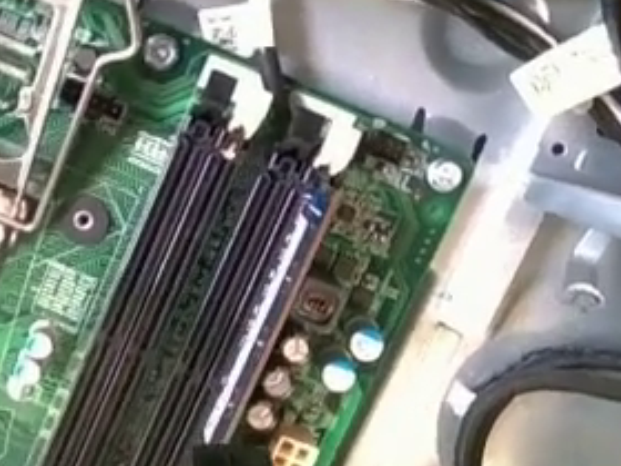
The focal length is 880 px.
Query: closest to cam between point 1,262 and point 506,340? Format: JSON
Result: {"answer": "point 1,262"}
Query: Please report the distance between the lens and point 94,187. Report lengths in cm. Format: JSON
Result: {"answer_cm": 20.3}
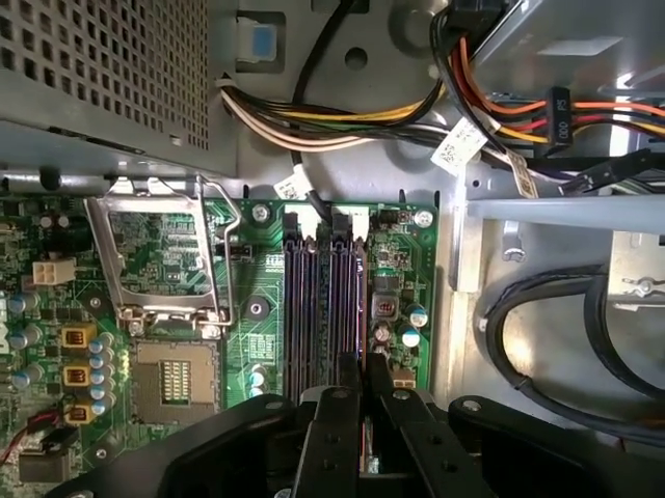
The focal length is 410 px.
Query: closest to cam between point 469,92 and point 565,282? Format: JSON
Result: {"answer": "point 469,92"}
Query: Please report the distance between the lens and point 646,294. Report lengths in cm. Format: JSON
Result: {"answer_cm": 14.2}
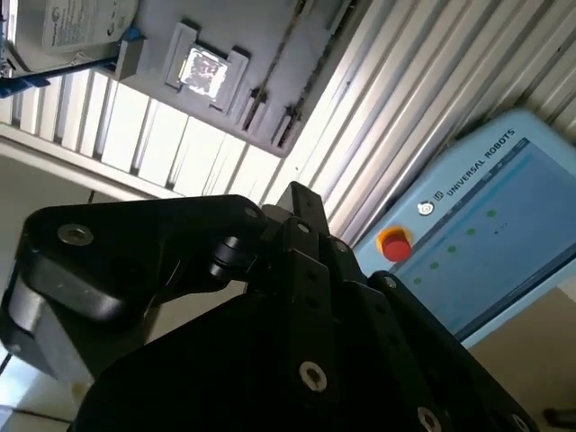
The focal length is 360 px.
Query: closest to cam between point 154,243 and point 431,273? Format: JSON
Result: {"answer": "point 154,243"}
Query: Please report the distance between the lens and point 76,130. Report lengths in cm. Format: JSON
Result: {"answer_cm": 35.6}
